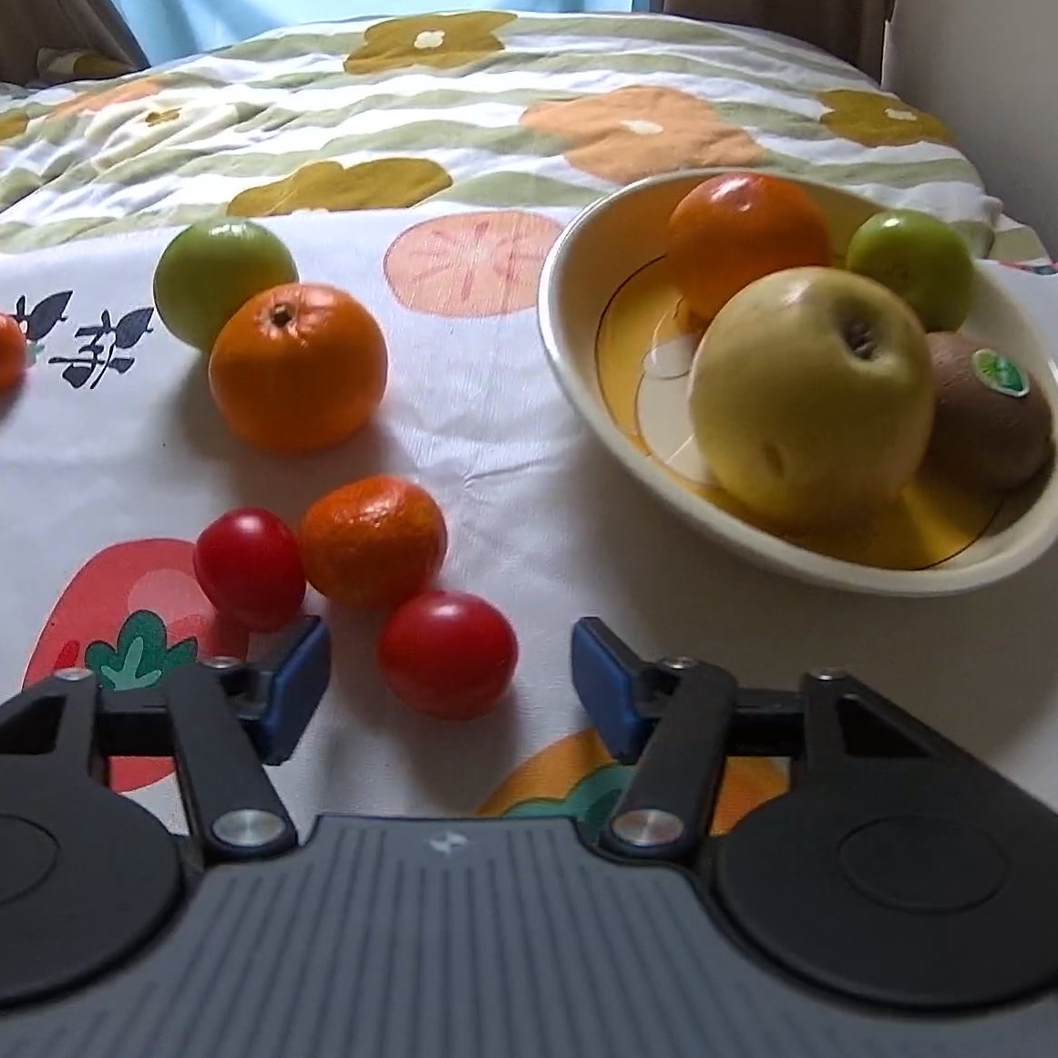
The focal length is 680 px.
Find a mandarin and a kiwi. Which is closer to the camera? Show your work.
Mandarin: at (297, 364), depth ≈ 19.7 cm
Kiwi: at (991, 421), depth ≈ 15.6 cm
Comparison: 15.6 < 19.7
Closer to the camera: kiwi
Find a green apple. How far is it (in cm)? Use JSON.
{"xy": [813, 372], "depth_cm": 14.3}
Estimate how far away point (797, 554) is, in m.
0.143
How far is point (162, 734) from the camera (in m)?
0.084
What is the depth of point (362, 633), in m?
0.182
